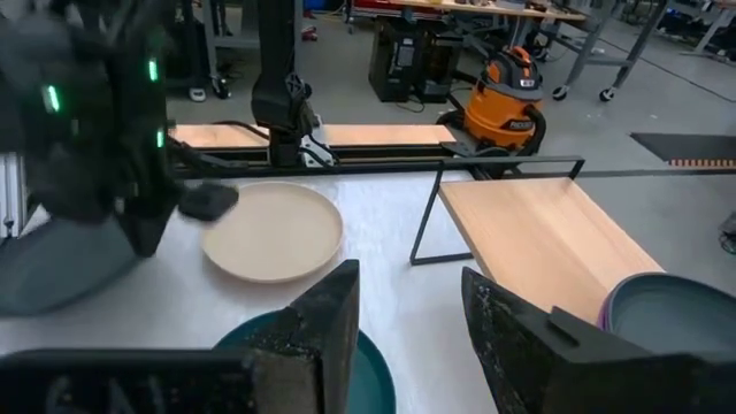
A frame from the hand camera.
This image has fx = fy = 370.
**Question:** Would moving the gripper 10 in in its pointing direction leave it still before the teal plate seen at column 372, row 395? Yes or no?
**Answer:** No.

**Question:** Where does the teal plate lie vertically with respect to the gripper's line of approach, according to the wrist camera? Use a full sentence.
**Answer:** From the hand camera's perspective, the teal plate is offset from the gripper centerline by 10 in down.

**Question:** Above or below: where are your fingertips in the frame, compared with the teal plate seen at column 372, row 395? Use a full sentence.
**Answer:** In the frame, the fingertips are above the teal plate seen at column 372, row 395.

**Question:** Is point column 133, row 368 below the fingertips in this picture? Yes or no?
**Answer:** Yes.

